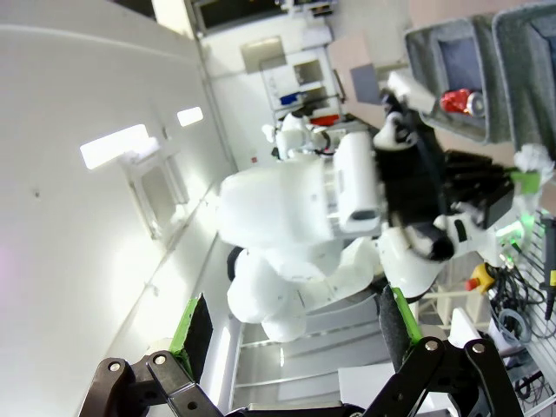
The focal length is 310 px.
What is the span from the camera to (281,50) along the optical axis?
16.211 ft

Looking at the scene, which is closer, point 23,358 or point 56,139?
point 23,358

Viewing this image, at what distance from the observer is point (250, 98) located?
207.76 inches

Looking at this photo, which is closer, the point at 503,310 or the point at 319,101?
the point at 503,310

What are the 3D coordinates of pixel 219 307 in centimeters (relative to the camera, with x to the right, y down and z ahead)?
(-65.2, 103.0, 342.0)

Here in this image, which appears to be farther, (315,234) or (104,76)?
(104,76)

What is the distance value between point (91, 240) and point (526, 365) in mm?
2295

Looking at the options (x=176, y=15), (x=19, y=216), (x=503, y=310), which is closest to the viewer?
(x=503, y=310)

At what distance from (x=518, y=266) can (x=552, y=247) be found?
180mm

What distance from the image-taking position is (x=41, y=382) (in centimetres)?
108.7

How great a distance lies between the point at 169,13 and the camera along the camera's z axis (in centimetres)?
430.7

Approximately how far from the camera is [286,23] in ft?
15.658

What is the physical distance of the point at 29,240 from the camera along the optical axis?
4.275 feet

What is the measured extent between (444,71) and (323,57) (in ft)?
16.131

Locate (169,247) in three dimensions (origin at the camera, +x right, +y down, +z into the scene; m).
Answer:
(-0.986, 0.287, 2.789)

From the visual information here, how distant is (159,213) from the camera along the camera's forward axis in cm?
278.6

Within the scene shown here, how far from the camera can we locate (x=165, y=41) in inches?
150.25

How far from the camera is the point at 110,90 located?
2377 millimetres

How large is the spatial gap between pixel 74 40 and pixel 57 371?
7.715 feet

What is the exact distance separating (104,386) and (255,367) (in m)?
3.646

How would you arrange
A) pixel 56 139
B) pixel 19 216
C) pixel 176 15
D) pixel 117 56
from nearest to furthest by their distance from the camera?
pixel 19 216 → pixel 56 139 → pixel 117 56 → pixel 176 15

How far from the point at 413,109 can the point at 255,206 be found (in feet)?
0.557

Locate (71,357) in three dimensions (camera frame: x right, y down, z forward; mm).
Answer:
(-1126, 775, 1355)
